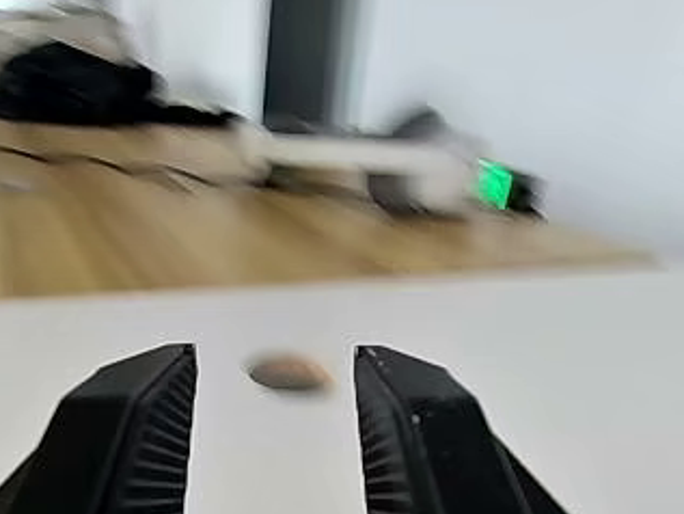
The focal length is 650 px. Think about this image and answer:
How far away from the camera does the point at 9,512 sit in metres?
0.057

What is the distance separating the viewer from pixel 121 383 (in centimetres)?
7.5

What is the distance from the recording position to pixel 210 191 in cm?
77.1

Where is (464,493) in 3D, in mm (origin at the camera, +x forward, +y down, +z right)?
(61, 23, 12)

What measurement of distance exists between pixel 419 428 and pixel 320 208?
702 mm

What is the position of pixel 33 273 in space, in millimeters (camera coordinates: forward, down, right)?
(442, 11, -215)

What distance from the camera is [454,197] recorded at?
0.775 metres

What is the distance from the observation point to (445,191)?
77.2cm

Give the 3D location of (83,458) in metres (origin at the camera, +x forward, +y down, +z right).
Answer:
(0.062, 0.020, -0.026)

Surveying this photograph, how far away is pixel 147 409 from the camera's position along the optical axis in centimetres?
7.0

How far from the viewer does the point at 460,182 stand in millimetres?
775

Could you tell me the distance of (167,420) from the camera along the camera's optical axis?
0.250 ft

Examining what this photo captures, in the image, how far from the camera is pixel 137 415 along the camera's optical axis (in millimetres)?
68
